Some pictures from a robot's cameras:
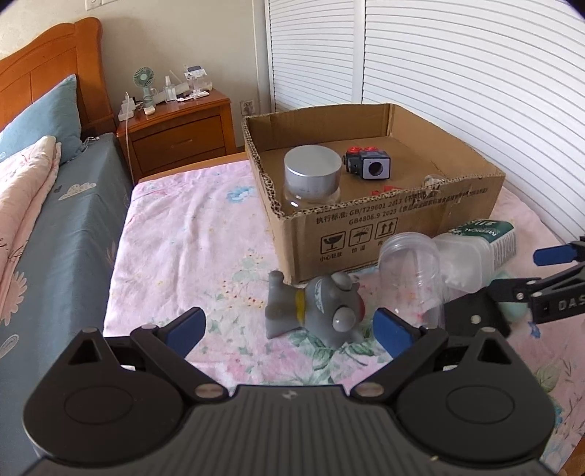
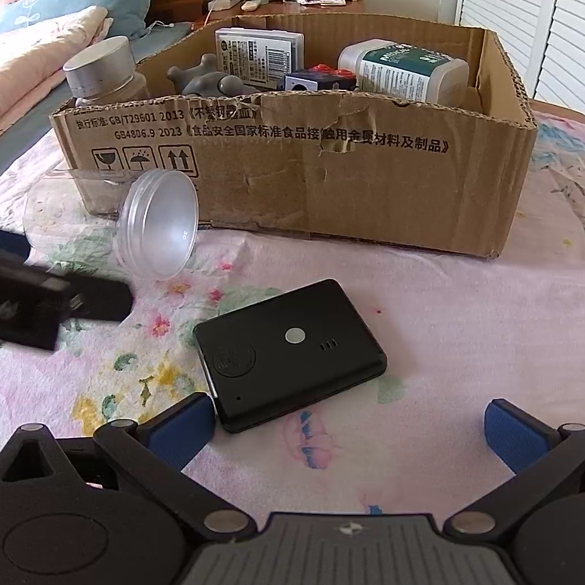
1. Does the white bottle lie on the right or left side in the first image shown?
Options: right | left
right
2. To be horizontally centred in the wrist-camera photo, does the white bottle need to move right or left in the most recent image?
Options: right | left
left
